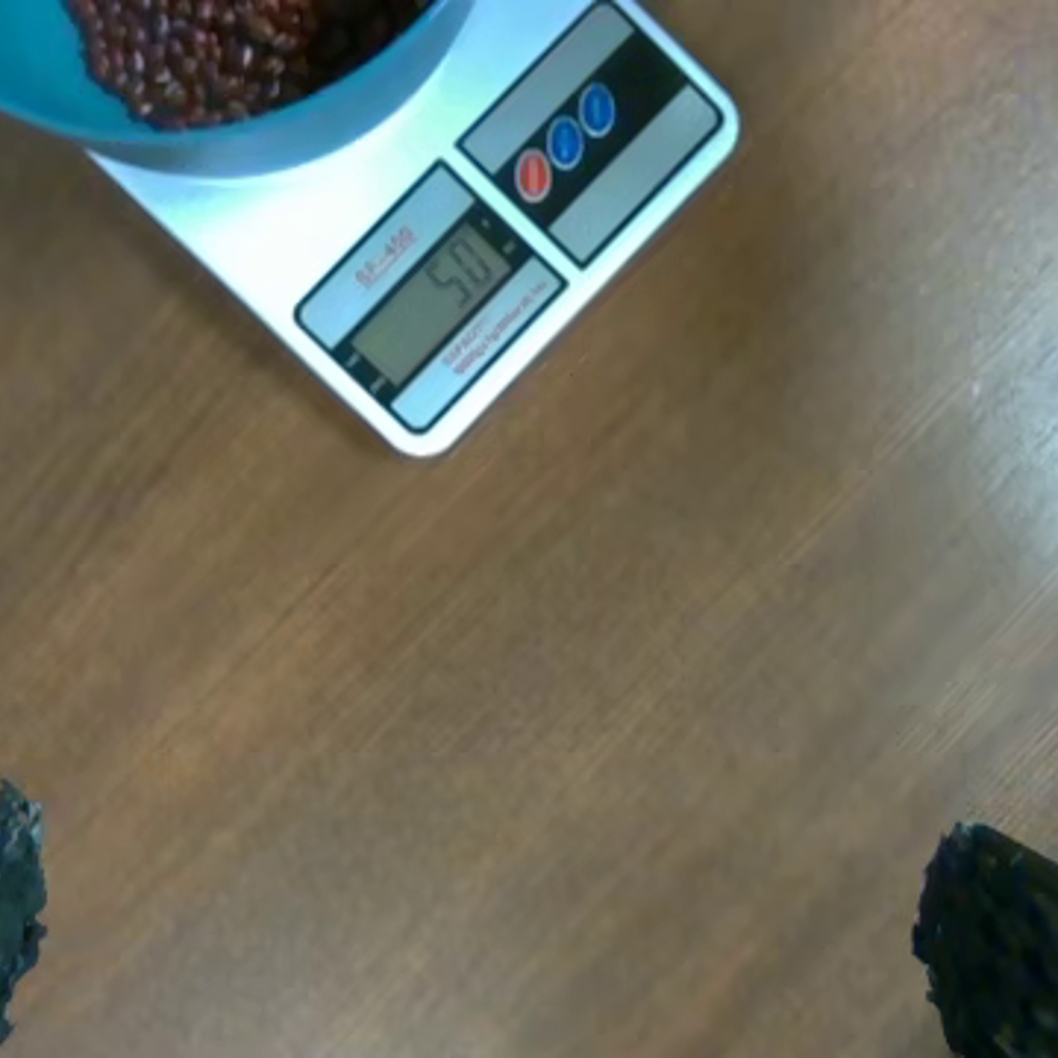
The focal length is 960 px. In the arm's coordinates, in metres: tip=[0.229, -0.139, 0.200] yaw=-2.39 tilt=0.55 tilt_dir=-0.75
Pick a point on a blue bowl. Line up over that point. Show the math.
Blue bowl: at (4, 45)
Where the gripper would land: (524, 694)
Offset right in the picture ~ -0.139 m
Offset up in the picture ~ 0.176 m
Picture right, in the arm's axes = (cos(yaw), sin(yaw)) = (cos(-2.39), sin(-2.39)) = (-0.731, -0.683)
Picture up, in the arm's axes = (-sin(yaw), cos(yaw)) = (0.683, -0.731)
Move = offset right * picture right + offset up * picture up = -0.139 * (-0.731, -0.683) + 0.176 * (0.683, -0.731) = (0.222, -0.034) m
Target = tip + move = (0.229, -0.139) + (0.222, -0.034) = (0.451, -0.173) m
Length of the move = sqrt(0.222**2 + (-0.034)**2) = 0.225 m
Lined up to begin with (within 0.02 m)? 0.225 >= 0.02, so no
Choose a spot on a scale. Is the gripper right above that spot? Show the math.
Scale: at (421, 251)
Where the gripper would land: (524, 694)
Offset right in the picture ~ -0.032 m
Offset up in the picture ~ 0.138 m
Picture right, in the arm's axes = (cos(yaw), sin(yaw)) = (cos(-2.39), sin(-2.39)) = (-0.731, -0.683)
Picture up, in the arm's axes = (-sin(yaw), cos(yaw)) = (0.683, -0.731)
Move = offset right * picture right + offset up * picture up = -0.032 * (-0.731, -0.683) + 0.138 * (0.683, -0.731) = (0.118, -0.079) m
Target = tip + move = (0.229, -0.139) + (0.118, -0.079) = (0.347, -0.218) m
Length of the move = sqrt(0.118**2 + (-0.079)**2) = 0.142 m
Lined up (within 0.02 m)? 0.142 >= 0.02, so no
